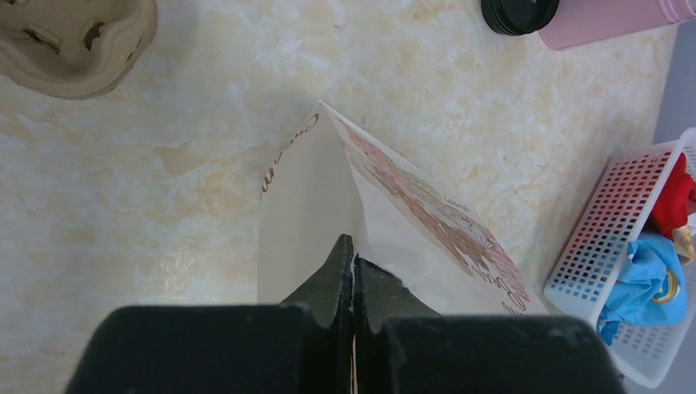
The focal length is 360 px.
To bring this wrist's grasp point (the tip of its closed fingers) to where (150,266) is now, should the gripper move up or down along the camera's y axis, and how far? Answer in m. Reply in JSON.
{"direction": "down", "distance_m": 0.043}

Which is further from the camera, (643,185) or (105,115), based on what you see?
(643,185)

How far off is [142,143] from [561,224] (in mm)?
588

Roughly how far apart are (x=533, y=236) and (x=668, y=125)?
1.302 feet

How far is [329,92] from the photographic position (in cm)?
36.7

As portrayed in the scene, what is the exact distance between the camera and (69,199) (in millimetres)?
284

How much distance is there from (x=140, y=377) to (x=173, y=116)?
0.32 m

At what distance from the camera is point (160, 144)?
1.007 ft

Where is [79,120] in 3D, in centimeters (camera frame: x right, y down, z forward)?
(-21.9, -6.1, 28.0)

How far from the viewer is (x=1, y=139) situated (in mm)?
262

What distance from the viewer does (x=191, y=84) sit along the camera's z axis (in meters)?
0.31

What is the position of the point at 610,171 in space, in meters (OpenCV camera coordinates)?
(0.424, -0.043, 0.580)

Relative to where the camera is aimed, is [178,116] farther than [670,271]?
No

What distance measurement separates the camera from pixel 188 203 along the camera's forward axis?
0.32m

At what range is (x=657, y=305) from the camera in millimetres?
479

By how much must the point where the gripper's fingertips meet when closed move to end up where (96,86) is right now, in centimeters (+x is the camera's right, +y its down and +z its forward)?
(-16.5, -9.0, 7.5)

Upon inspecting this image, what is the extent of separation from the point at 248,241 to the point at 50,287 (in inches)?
6.32

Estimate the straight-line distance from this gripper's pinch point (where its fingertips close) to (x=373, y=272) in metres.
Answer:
0.05

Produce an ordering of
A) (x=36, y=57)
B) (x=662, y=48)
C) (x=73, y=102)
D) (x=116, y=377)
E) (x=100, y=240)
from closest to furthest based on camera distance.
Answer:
1. (x=116, y=377)
2. (x=36, y=57)
3. (x=73, y=102)
4. (x=100, y=240)
5. (x=662, y=48)

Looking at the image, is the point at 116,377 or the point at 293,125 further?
the point at 293,125

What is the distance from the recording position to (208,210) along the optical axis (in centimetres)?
33.2

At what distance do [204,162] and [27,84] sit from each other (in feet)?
0.44

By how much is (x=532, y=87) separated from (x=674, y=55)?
0.38 meters

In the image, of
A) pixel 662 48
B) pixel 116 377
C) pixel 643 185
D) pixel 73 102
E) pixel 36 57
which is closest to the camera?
pixel 116 377

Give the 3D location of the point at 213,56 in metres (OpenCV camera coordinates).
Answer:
(-0.125, -0.126, 0.315)

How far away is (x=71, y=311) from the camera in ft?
0.97

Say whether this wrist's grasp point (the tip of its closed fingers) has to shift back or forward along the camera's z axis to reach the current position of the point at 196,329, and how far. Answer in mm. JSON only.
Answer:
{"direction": "back", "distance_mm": 117}
